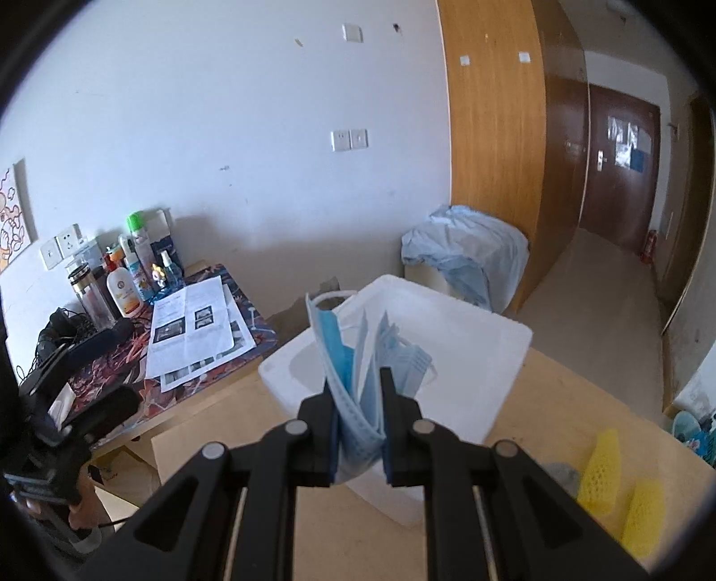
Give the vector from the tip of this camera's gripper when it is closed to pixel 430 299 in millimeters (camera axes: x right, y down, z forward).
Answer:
(70, -41, 135)

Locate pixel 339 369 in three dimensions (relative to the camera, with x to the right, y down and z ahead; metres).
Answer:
(-0.007, 0.026, 0.105)

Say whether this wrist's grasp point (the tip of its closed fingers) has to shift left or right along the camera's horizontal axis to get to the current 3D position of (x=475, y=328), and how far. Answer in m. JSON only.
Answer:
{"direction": "right", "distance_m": 0.105}

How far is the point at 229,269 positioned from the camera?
2.994 feet

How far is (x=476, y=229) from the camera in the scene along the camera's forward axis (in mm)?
1312

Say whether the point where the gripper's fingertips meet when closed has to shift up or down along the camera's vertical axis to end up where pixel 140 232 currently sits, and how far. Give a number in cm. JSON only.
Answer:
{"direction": "up", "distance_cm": 24.7}

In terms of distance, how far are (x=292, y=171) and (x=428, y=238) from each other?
736mm

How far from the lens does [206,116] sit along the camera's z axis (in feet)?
2.008

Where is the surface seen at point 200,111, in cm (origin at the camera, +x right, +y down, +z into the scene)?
(-49.3, -60.2, 58.9)

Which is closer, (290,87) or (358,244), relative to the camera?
(290,87)

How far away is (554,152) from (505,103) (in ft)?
1.335

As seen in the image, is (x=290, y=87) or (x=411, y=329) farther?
(x=290, y=87)

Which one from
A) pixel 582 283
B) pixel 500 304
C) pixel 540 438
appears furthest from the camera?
pixel 582 283

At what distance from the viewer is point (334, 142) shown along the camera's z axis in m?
0.943

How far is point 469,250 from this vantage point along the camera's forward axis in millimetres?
1165

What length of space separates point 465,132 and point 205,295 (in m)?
1.506

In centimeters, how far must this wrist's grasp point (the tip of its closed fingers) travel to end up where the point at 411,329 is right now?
16.3

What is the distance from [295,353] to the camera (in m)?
0.219

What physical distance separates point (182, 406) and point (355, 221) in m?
1.026

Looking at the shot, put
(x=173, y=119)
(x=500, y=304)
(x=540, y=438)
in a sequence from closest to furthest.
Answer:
(x=540, y=438) < (x=173, y=119) < (x=500, y=304)

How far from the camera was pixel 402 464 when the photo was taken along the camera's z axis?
67 mm

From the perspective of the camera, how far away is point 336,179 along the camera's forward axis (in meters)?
1.030

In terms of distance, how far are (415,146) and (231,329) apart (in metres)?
1.219

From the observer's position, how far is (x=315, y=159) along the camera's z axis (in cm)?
93.5

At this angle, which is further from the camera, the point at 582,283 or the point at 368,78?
the point at 582,283

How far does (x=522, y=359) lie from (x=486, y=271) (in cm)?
104.9

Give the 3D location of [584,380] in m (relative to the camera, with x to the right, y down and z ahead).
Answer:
(0.359, 0.120, 0.312)
